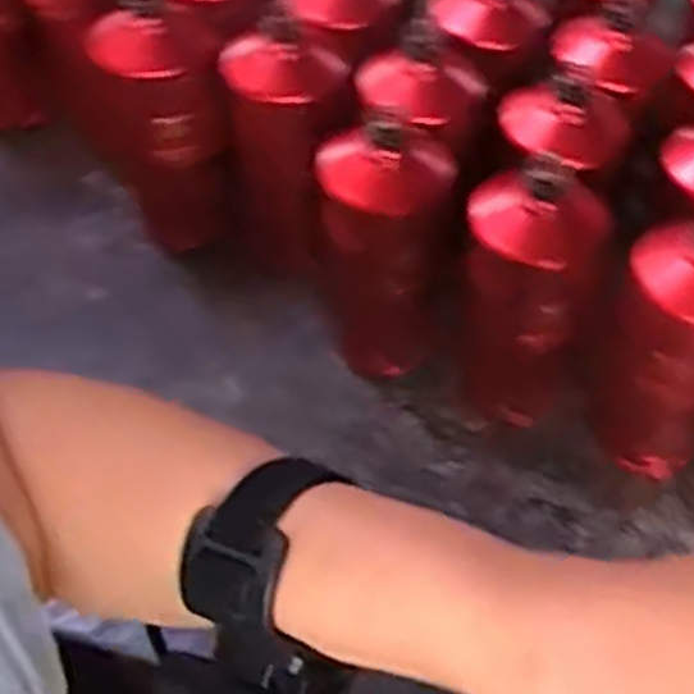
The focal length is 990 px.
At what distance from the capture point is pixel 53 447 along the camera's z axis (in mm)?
344

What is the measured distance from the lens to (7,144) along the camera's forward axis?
36.62 inches

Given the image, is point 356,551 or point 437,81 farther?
point 437,81

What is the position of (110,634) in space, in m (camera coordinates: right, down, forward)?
(-0.145, 0.179, 0.627)

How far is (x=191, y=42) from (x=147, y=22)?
3.1 cm

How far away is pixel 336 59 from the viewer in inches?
26.70

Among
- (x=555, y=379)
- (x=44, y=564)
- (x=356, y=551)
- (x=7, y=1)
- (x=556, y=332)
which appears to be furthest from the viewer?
(x=7, y=1)

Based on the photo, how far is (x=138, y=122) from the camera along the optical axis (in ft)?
2.330

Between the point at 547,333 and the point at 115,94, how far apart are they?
0.348m

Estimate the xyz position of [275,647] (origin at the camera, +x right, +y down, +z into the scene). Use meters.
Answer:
(-0.021, 0.090, 0.296)

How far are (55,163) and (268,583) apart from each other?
731mm

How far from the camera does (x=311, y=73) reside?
666mm

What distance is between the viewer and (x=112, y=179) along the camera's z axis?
921 millimetres

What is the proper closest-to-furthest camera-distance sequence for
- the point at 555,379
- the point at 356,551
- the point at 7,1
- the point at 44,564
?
the point at 356,551
the point at 44,564
the point at 555,379
the point at 7,1

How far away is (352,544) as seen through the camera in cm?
26.9

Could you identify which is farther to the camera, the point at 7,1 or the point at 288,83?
the point at 7,1

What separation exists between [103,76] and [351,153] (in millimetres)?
208

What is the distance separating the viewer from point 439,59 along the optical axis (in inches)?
26.01

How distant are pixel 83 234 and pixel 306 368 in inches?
8.28

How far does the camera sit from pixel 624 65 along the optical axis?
689 millimetres

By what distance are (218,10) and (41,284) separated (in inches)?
11.28

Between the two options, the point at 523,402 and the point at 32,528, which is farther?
the point at 523,402

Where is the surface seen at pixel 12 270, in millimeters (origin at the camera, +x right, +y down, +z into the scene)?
(-279, -64, 868)
